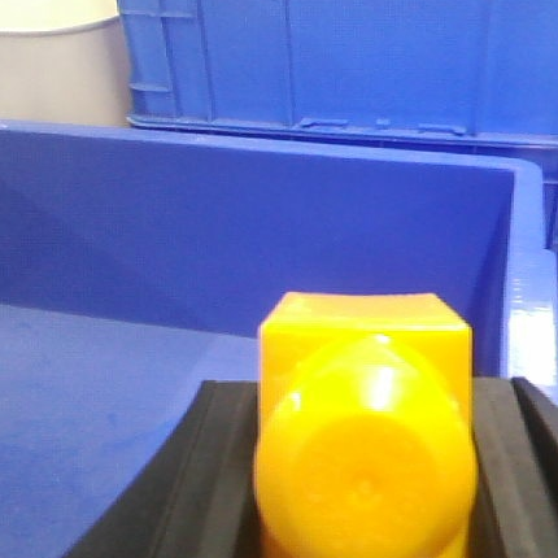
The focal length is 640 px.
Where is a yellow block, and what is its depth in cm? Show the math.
Location: (363, 412)
Edges: (257, 440), (473, 440)
Apparent span = 473 − 257 = 216 px
Real span ≈ 2.8 cm
Distance from the camera = focal length × real span ÷ apparent span = 640 × 2.8 ÷ 216 = 8.3 cm
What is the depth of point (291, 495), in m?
0.08
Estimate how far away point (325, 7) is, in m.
0.45
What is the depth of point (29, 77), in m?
0.51
